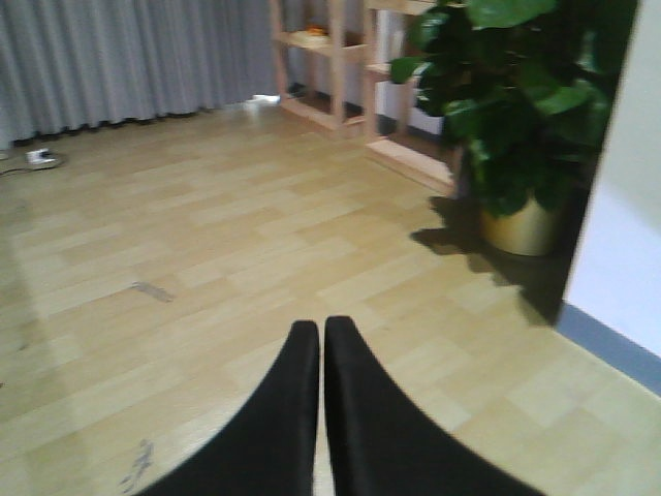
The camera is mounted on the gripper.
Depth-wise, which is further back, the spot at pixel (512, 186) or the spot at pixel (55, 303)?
Between the spot at pixel (55, 303) and the spot at pixel (512, 186), the one that lies farther from the camera is the spot at pixel (55, 303).
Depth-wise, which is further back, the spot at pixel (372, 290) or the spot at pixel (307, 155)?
Between the spot at pixel (307, 155) and the spot at pixel (372, 290), the one that lies farther from the camera is the spot at pixel (307, 155).
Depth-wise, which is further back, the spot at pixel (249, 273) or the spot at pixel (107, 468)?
Between the spot at pixel (107, 468) and the spot at pixel (249, 273), the one that lies farther from the camera is the spot at pixel (249, 273).
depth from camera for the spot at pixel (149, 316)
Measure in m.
Looking through the camera, the spot at pixel (149, 316) is about 1.46 meters away.
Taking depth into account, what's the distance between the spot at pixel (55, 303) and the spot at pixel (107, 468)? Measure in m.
The actual distance between the spot at pixel (55, 303) and the spot at pixel (107, 468) is close to 0.71 meters.
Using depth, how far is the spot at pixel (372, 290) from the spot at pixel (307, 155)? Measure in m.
The estimated distance from the spot at pixel (307, 155) to the spot at pixel (372, 290) is 1.16 meters.
